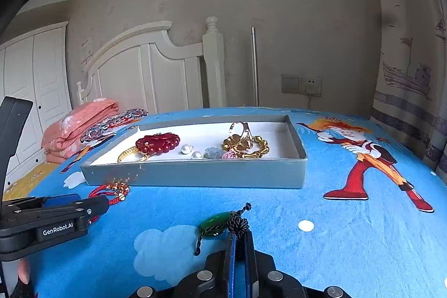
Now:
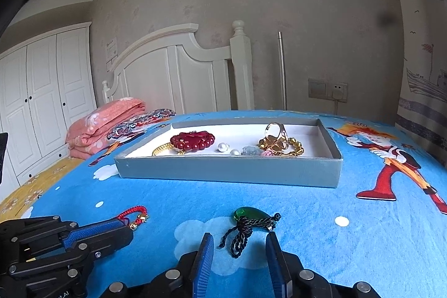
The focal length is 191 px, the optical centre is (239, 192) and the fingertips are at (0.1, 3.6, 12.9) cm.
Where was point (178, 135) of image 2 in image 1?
[143, 138]
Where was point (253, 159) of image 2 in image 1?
[213, 162]
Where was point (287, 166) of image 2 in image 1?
[249, 168]
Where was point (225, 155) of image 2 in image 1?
[187, 158]
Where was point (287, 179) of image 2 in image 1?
[248, 181]
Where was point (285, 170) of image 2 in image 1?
[247, 172]
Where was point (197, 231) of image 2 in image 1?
[155, 241]
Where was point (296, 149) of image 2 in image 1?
[261, 148]
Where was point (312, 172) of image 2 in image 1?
[276, 173]
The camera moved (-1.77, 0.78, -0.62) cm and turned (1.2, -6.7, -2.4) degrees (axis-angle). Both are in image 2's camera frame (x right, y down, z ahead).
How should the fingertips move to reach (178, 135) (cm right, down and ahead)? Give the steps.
Same point in image 1: (143, 138)
Lens distortion: too large to triangulate
Depth: about 30.4 cm
Right of the camera: about -10.4 cm
Down from the camera: about -9.7 cm
Offset = (right, down, depth) - fingertips = (-10.4, -9.7, 30.4) - (0.1, 3.6, 12.9) = (-10.5, -13.3, 17.5) cm
Between the fingers? no
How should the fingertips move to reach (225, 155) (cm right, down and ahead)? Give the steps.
Same point in image 1: (187, 158)
Lens distortion: too large to triangulate
Depth: about 18.9 cm
Right of the camera = (x - centre x) * depth / focal length = (225 - 239) * 18.9 / 191 = -1.4 cm
Down from the camera = (y - centre y) * depth / focal length = (155 - 192) * 18.9 / 191 = -3.7 cm
Offset = (right, down, depth) - fingertips = (-1.4, -3.7, 18.9) - (0.1, 3.6, 12.9) = (-1.5, -7.3, 6.0) cm
Between the fingers? no
